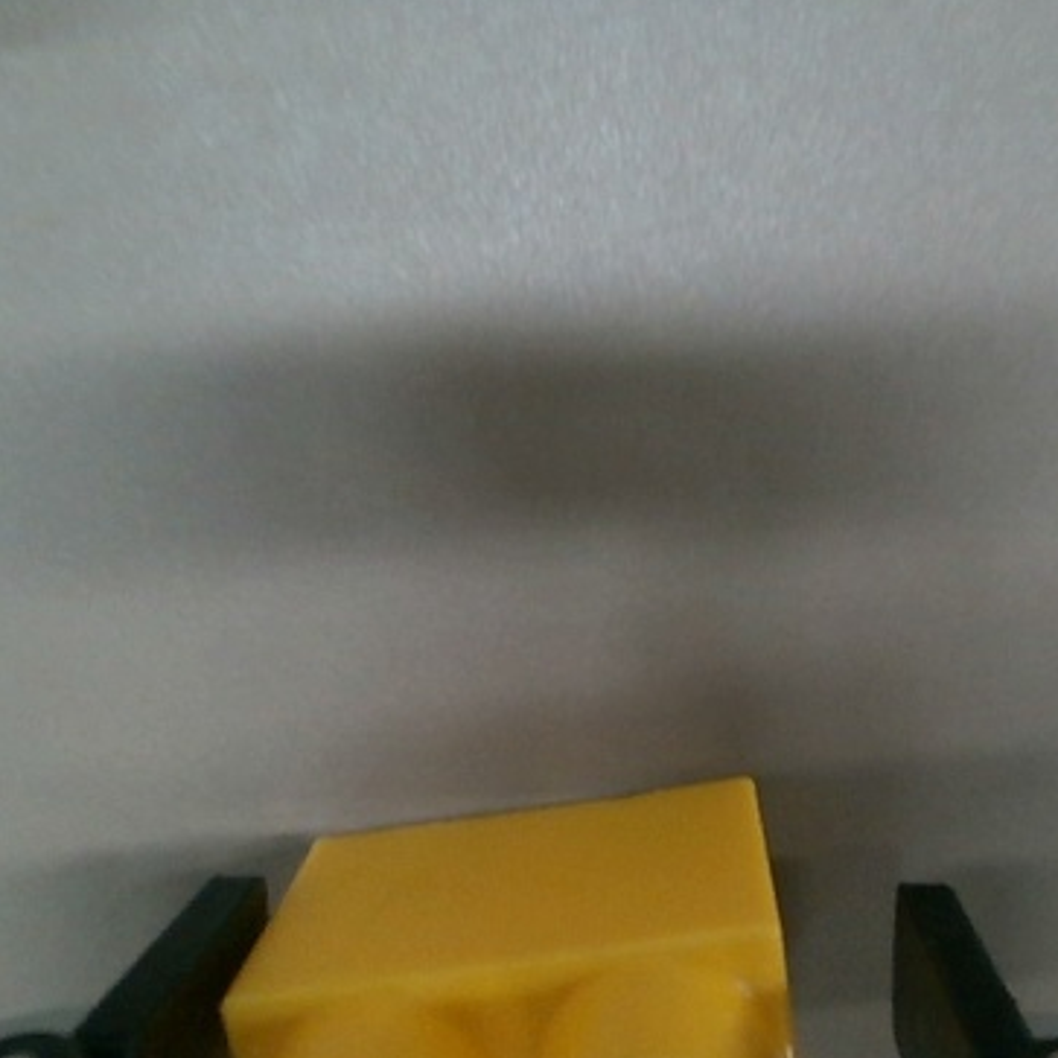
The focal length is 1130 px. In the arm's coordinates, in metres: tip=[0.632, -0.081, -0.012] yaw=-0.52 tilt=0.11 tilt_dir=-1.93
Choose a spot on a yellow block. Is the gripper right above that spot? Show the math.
Yellow block: pixel (520, 1001)
Going straight down, the gripper lands at: (585, 911)
Offset right in the image ≈ -0.006 m
Offset up in the image ≈ 0.013 m, after correcting for the viewing angle (in raw pixels, the point is below the landing spot)
Image right, in the arm's axes = (cos(yaw), sin(yaw)) = (cos(-0.52), sin(-0.52)) = (0.868, -0.497)
Image up, in the arm's axes = (-sin(yaw), cos(yaw)) = (0.497, 0.868)
Move = offset right × image right + offset up × image up = -0.006 × (0.868, -0.497) + 0.013 × (0.497, 0.868) = (0.001, 0.014) m
Target = tip + move = (0.632, -0.081) + (0.001, 0.014) = (0.633, -0.067) m
Distance to move = √(0.001² + 0.014²) = 0.014 m
Lined up (within 0.02 m)? 0.014 < 0.02, so yes
